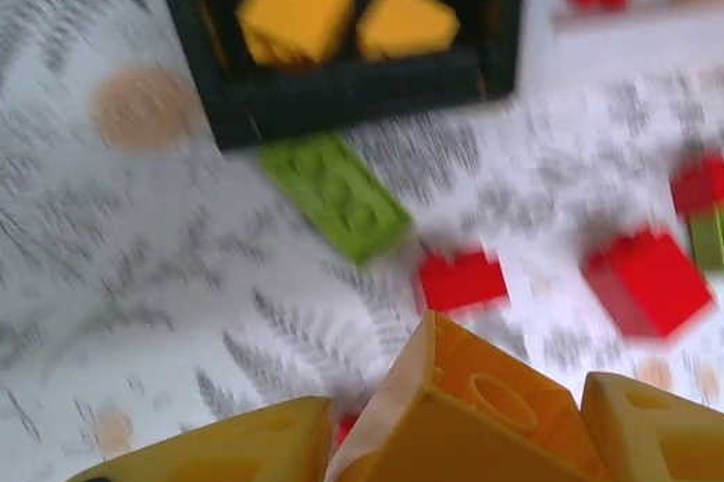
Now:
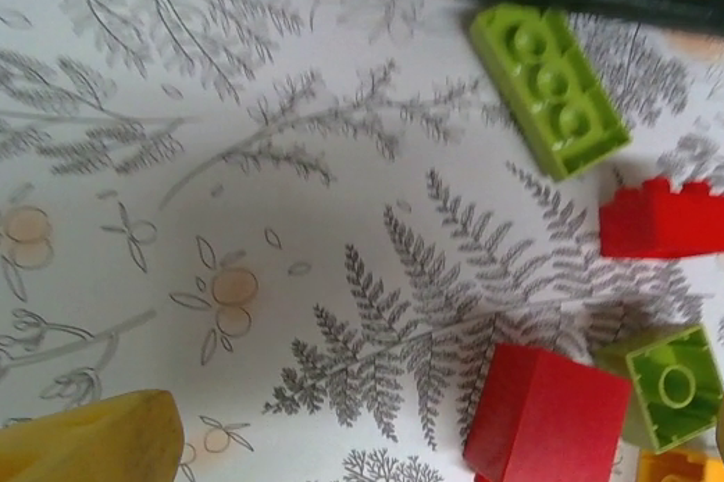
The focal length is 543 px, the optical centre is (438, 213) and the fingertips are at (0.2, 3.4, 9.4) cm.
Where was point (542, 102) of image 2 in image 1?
[333, 210]
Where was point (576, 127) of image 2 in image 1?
[367, 219]
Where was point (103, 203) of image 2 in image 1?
out of view
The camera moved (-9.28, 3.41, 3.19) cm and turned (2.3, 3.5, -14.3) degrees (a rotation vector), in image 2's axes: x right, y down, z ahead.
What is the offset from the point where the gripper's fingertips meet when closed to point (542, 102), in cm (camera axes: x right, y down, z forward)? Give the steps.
In image 1: (333, 210)
Lens distortion: small
Corrected for the turn = (333, 210) rotated by (-2.3, -3.5, 14.3) degrees = (300, 201)
Shift in x = 300 − 542 = -242 px
Pixels from centre = 300 − 438 = -138 px
Depth = (focal length × move right − pixels from centre × move ahead) / shift = (543 × (-9.28) − (-138) × 3.19) / (-242) = (-5039.04 − (-440.22)) / (-242) = -4598.82 / (-242) = 19.0 cm
Right of the camera = (x − centre x) × depth / focal length = (542 − 438) × 19.0 / 543 = 3.6 cm
Down from the camera = (y − centre y) × depth / focal length = (102 − 213) × 19.0 / 543 = -3.9 cm
Offset = (right, down, depth) − fingertips = (3.6, -3.9, 19.0) − (0.2, 3.4, 9.4) = (3.4, -7.3, 9.6) cm
Would closing now pinch that exact spot? no
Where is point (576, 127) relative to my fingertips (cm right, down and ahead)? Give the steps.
In image 1: (367, 219)
Lens distortion: small
Corrected for the turn = (367, 219) rotated by (-2.3, -3.5, 14.3) degrees = (331, 219)
Shift in x = 331 − 576 = -245 px
Pixels from centre = 331 − 438 = -107 px
Depth = (focal length × move right − pixels from centre × move ahead) / shift = (543 × (-9.28) − (-107) × 3.19) / (-245) = (-5039.04 − (-341.33)) / (-245) = -4697.71 / (-245) = 19.2 cm
Right of the camera = (x − centre x) × depth / focal length = (576 − 438) × 19.2 / 543 = 4.9 cm
Down from the camera = (y − centre y) × depth / focal length = (127 − 213) × 19.2 / 543 = -3.0 cm
Offset = (right, down, depth) − fingertips = (4.9, -3.0, 19.2) − (0.2, 3.4, 9.4) = (4.7, -6.4, 9.8) cm
Would closing now pinch that exact spot? no
